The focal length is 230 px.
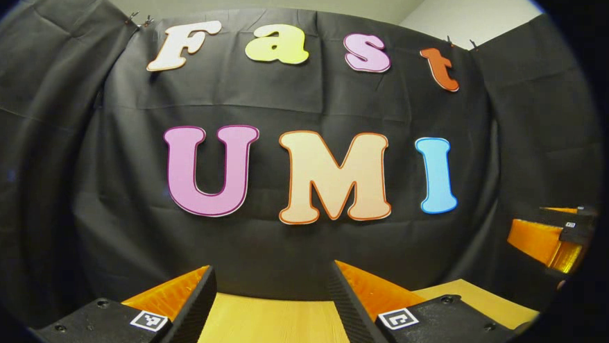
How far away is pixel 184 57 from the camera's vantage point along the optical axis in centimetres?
66.0

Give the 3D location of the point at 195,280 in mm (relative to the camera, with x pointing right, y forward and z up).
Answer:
(-65, 111, -78)

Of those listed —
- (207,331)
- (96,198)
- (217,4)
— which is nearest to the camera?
(207,331)

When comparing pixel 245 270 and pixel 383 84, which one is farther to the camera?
pixel 383 84

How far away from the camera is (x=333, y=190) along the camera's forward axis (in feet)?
2.097

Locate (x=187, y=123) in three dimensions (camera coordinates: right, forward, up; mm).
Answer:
(-365, 617, 173)

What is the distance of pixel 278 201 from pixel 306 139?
0.723ft

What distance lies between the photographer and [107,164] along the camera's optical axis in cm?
54.2

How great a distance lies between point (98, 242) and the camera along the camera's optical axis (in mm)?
475

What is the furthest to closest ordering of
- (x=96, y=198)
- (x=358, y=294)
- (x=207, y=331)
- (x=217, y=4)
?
1. (x=217, y=4)
2. (x=96, y=198)
3. (x=207, y=331)
4. (x=358, y=294)

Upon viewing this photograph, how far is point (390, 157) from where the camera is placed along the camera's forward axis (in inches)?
26.39

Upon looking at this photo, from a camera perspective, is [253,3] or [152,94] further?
[253,3]

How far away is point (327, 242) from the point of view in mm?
628

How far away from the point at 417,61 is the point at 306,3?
0.882 meters

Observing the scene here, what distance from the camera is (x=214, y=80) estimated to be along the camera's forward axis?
650 mm

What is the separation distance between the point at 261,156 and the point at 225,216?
0.750ft

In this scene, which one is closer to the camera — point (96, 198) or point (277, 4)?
point (96, 198)

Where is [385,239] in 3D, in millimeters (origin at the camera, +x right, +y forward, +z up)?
(258, 634, -239)

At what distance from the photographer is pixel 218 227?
23.60 inches

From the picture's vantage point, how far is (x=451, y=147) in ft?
2.230

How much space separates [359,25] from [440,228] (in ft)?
3.188

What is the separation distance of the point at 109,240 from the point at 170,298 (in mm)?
738

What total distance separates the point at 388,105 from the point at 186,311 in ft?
2.615
